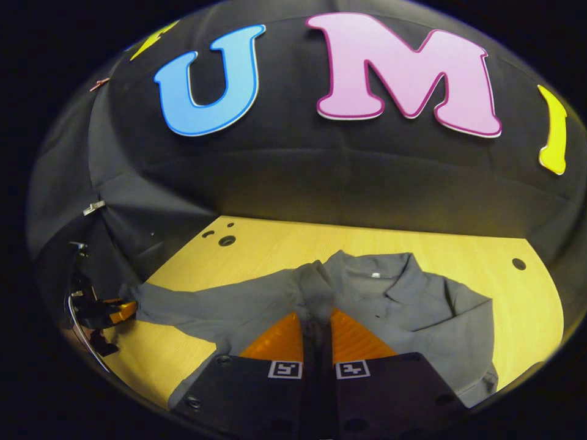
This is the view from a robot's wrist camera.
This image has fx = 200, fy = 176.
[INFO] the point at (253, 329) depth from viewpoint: 27.6 centimeters
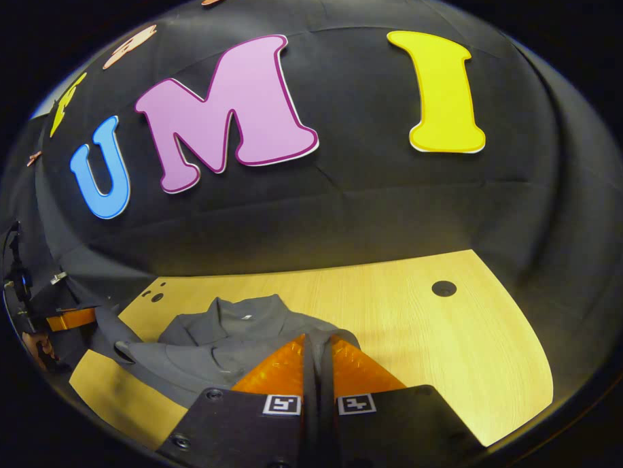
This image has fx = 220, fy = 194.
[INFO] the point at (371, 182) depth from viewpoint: 38.2 centimeters
